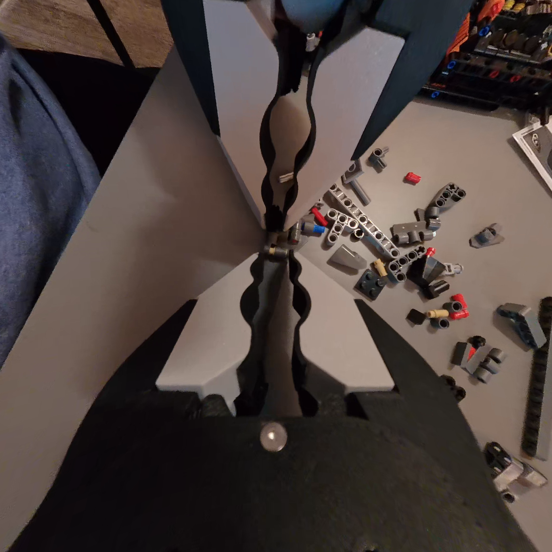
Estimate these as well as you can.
Which of the spot at (x=435, y=103) or the spot at (x=358, y=116) is the shorter distance from the camera?
Options: the spot at (x=435, y=103) | the spot at (x=358, y=116)
the spot at (x=358, y=116)
What's the camera's distance to the spot at (x=6, y=10)?
Options: 0.550 m | 1.124 m
1.124 m
Tell me how far into the scene the spot at (x=279, y=12) sits, measured from the camera.
Options: 0.054 m | 0.148 m | 0.090 m | 0.246 m
0.090 m
